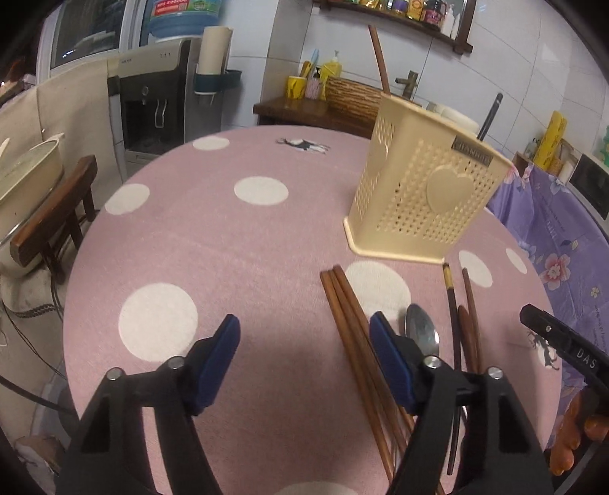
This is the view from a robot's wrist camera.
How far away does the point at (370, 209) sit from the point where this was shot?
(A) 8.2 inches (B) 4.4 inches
A
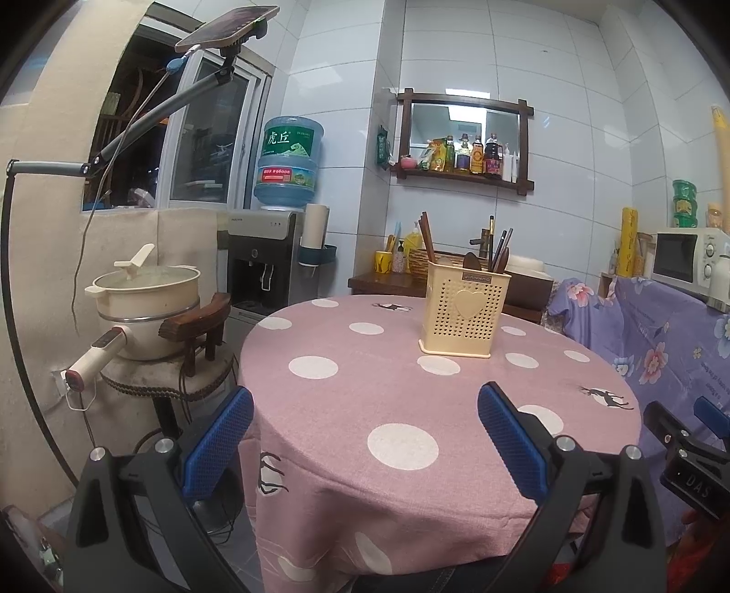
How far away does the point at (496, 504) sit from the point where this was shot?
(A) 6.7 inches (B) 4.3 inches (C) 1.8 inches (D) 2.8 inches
A
